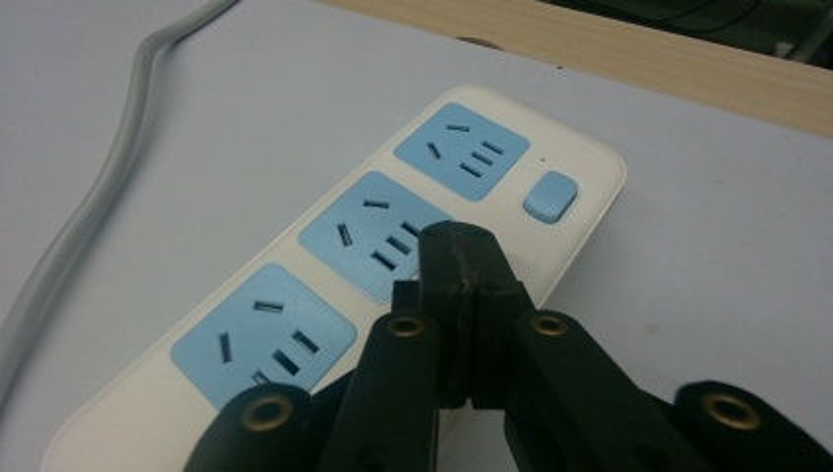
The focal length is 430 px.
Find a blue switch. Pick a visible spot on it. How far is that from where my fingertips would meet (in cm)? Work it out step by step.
Where the fingertips would meet: pixel (449, 260), depth ≈ 11.2 cm
Blue switch: pixel (551, 193), depth ≈ 12.8 cm
Ahead = object depth - fingertip depth = 12.8 - 11.2 = 1.6 cm
Right of the fingertips ≈ 3.2 cm
Down from the fingertips ≈ -1.9 cm
Straight-line distance = √(ahead² + right² + down²) = √(1.6² + 3.2² + (-1.9)²) = 4.1 cm
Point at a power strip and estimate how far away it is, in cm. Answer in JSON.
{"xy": [297, 325], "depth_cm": 10.7}
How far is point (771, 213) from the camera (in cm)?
16.2
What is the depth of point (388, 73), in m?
0.210
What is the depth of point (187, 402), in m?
0.097
